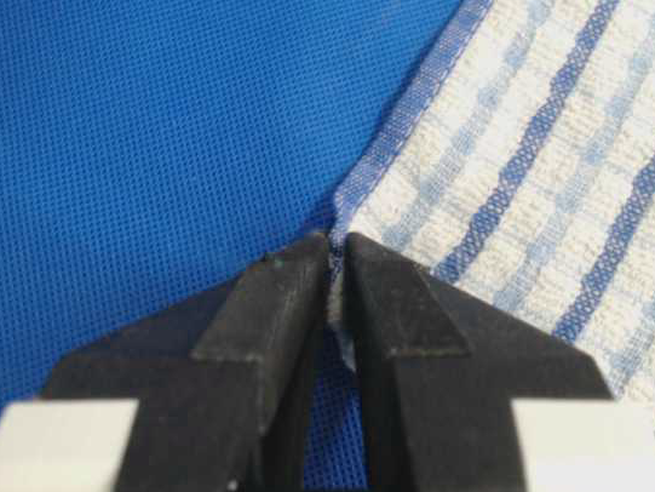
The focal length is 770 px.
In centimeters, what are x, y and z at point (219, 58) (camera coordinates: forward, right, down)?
(17.5, -2.5, -4.3)

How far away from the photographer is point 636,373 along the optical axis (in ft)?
0.514

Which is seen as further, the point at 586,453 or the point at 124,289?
the point at 124,289

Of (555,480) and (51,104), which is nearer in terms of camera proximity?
(555,480)

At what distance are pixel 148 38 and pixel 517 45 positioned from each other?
0.278 feet

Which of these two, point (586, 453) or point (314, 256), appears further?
point (314, 256)

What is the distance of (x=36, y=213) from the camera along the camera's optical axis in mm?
165

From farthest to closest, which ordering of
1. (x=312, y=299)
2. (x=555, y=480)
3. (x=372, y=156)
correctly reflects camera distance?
(x=372, y=156) → (x=312, y=299) → (x=555, y=480)

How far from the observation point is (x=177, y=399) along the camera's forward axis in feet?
0.292

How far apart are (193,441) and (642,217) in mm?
121

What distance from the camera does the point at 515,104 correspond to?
6.76 inches

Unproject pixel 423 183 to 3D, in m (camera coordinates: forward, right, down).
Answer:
(0.166, 0.021, -0.013)

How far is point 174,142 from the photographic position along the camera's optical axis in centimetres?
17.0

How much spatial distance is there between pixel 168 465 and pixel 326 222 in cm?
9.4

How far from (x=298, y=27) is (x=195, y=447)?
0.398 ft

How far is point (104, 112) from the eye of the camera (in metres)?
0.171

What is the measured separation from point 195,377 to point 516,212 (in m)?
0.095

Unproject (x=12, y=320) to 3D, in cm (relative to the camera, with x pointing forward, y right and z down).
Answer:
(16.0, -6.5, 1.5)

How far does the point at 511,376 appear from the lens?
3.56 inches

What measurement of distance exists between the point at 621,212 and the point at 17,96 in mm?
136

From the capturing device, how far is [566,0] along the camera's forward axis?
178 millimetres

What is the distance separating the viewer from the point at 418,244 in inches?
6.43

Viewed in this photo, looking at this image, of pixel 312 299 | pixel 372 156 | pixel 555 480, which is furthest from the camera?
pixel 372 156
